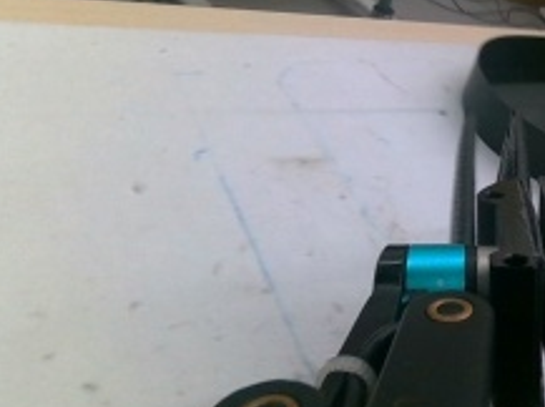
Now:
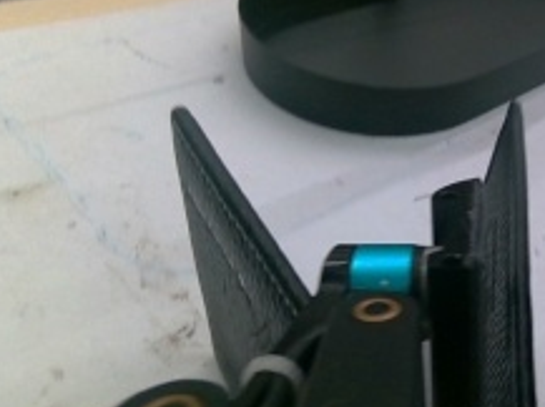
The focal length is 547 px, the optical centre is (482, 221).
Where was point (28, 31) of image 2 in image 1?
[307, 40]
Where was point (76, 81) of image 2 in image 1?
[341, 87]
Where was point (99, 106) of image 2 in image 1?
[358, 111]
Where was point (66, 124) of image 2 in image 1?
[335, 118]
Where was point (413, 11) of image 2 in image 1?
out of view
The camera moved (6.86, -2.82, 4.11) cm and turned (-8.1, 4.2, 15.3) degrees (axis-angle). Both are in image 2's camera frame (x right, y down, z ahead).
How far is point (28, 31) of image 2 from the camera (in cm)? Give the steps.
In image 1: (307, 40)
Lens distortion: small
Without the rotation = (307, 40) rotated by (8.1, -4.2, -15.3) degrees = (195, 7)
Parallax in x = 195 - 28 = 167 px
Pixels from centre = 195 - 482 = -287 px
Depth = (focal length * move right - pixels from centre * move ahead) / parallax = (547 * 6.86 - (-287) * 4.11) / 167 = (3752.42 - (-1179.57)) / 167 = 4931.99 / 167 = 29.5 cm
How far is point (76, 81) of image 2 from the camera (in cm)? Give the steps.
In image 1: (341, 87)
Lens distortion: small
Without the rotation = (341, 87) rotated by (8.1, -4.2, -15.3) degrees = (247, 49)
Parallax in x = 247 - 76 = 171 px
Pixels from centre = 247 - 482 = -235 px
Depth = (focal length * move right - pixels from centre * move ahead) / parallax = (547 * 6.86 - (-235) * 4.11) / 171 = (3752.42 - (-965.85)) / 171 = 4718.27 / 171 = 27.6 cm
